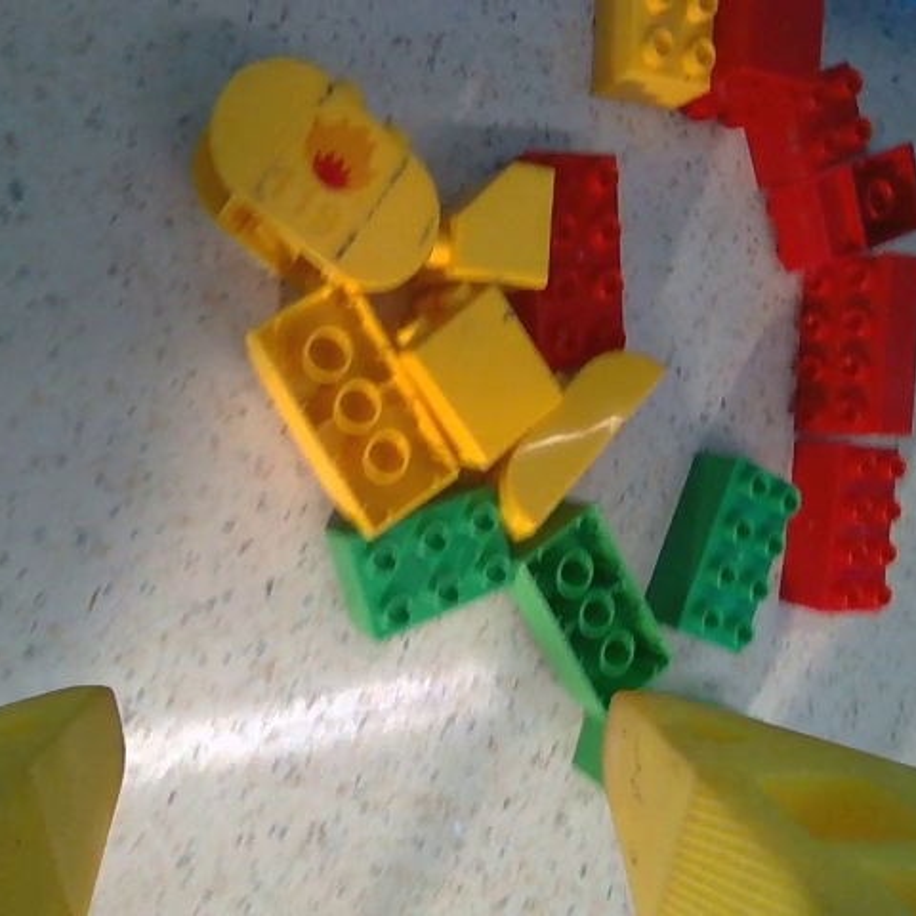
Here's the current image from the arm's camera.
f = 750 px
[request] If the image were flipped so that left becomes right, which side of the green brick at 582,602 would the green lego at 726,539 be on, left or right?
[reply] left
[request] The arm must reach the green brick at 582,602, starting from the green lego at 726,539; which direction across the image is that, left or right?
[reply] left
